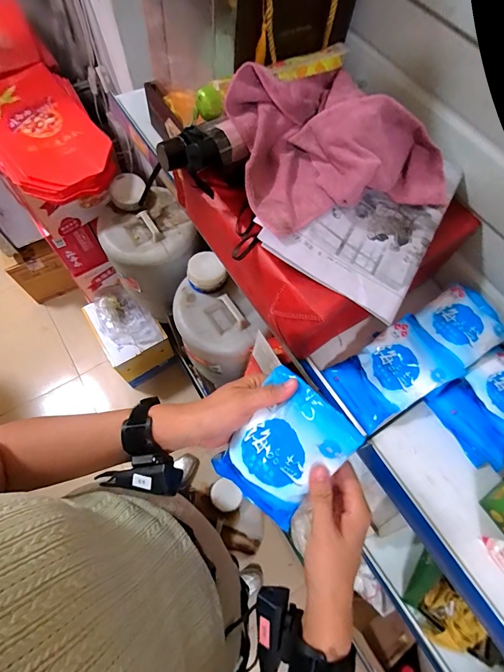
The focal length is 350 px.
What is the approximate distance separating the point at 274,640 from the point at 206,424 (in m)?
0.215

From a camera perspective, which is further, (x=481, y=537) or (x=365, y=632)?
(x=365, y=632)

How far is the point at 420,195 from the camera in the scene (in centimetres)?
46.7

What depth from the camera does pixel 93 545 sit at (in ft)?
0.866

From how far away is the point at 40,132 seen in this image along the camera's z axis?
0.924 m

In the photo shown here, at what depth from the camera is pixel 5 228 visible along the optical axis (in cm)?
131.2

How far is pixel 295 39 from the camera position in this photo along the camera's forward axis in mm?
520

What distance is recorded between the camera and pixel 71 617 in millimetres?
216

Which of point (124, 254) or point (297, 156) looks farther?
point (124, 254)

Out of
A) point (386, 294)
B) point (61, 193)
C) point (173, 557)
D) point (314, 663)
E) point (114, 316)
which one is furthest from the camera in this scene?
point (114, 316)

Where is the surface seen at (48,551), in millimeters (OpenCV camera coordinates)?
(-135, 143, 226)

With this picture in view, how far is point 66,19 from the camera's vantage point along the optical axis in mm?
1128

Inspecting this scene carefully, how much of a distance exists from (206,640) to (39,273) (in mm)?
1596

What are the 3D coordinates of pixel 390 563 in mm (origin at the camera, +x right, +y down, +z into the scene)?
(302, 497, 743)

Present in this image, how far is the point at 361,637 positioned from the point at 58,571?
40.81 inches

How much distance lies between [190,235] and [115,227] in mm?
204

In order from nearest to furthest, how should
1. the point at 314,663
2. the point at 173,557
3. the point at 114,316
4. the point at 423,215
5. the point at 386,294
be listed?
the point at 314,663, the point at 173,557, the point at 386,294, the point at 423,215, the point at 114,316

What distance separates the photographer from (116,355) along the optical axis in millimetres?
1319

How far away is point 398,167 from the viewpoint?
0.481m

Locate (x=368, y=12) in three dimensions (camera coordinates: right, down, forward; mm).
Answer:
(176, -489, 534)

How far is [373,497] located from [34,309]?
1.690 meters

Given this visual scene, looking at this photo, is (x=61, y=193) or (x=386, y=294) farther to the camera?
(x=61, y=193)

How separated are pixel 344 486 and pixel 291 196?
34.4 centimetres
